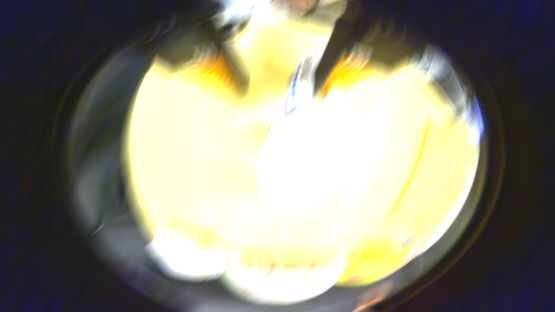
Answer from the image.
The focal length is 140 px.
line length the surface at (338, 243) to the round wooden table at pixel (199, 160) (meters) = 0.402
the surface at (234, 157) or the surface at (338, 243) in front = surface at (234, 157)
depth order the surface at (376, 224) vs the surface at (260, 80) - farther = surface at (376, 224)
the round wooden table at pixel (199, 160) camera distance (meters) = 0.207
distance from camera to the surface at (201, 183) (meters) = 0.217
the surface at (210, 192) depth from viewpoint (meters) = 0.221
